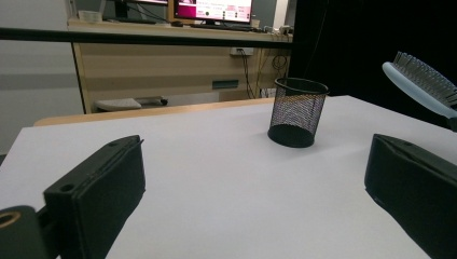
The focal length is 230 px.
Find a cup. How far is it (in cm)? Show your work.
Position in the image: (300, 95)
Opposite edges: (273, 109), (319, 116)
Size in pixels = sqrt((319 - 273)**2 + (116 - 109)**2) = 47 px
True size ~ 7.4 cm
Depth = focal length * true size / size in pixels = 230 * 7.4 / 47 = 36.2 cm
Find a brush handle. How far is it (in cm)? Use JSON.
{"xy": [400, 80], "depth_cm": 33.5}
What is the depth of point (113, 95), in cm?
140.2
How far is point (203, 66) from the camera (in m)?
1.578
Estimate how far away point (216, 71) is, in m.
1.639
